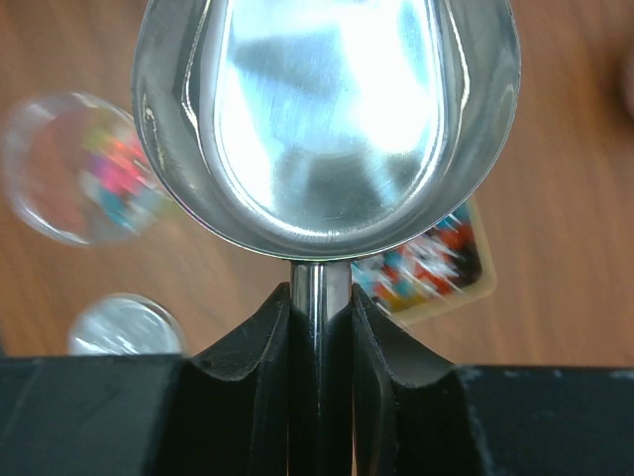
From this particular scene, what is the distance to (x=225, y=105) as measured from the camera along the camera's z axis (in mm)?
116

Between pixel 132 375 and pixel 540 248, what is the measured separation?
14.79 inches

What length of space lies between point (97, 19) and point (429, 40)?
296 mm

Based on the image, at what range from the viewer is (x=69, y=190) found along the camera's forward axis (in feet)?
1.020

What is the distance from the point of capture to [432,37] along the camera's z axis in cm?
11.4

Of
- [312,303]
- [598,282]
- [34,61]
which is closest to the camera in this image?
[312,303]

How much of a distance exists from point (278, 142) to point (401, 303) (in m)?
0.250

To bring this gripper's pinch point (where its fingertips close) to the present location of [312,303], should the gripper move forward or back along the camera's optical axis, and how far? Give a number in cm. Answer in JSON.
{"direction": "back", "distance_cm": 3.4}

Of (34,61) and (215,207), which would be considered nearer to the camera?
(215,207)

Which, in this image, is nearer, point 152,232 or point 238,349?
point 238,349

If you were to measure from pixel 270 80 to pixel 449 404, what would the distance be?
0.341 feet

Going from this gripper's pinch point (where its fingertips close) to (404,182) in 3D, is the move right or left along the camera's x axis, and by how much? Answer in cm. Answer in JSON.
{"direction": "right", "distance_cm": 2.6}

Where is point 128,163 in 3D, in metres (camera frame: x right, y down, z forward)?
(-0.156, -0.064, 0.308)

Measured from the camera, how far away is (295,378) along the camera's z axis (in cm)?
11.6

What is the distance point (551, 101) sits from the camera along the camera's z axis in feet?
1.076

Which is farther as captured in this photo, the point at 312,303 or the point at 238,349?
the point at 312,303

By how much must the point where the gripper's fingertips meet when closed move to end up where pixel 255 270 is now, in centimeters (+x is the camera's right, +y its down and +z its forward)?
(-5.8, 0.4, 18.1)

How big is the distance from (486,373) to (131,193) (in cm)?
32.7

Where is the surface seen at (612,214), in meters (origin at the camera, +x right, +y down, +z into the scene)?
(0.259, -0.027, 0.347)

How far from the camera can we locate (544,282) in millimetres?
351

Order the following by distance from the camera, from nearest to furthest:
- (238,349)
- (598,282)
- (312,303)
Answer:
(238,349)
(312,303)
(598,282)

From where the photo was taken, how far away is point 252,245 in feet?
0.382

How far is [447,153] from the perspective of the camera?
0.119 metres

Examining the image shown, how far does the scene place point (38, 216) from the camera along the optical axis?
31.2 cm

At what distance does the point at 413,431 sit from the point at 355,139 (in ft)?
0.285

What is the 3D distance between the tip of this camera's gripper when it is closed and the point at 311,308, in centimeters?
3.4

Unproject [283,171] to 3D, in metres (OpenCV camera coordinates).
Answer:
(-0.012, -0.022, 0.117)
